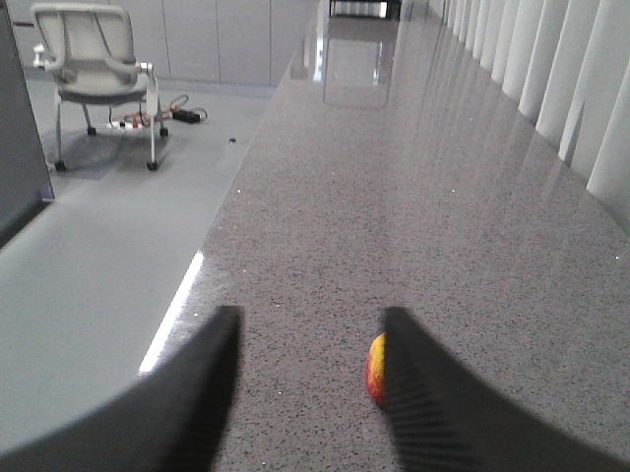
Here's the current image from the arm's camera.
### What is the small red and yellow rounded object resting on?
It is resting on the speckled grey surface.

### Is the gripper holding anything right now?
No, its jaws look empty.

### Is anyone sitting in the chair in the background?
No, it's empty.

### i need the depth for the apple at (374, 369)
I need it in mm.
Around 445 millimetres.

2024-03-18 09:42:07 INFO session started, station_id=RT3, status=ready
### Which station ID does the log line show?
RT3

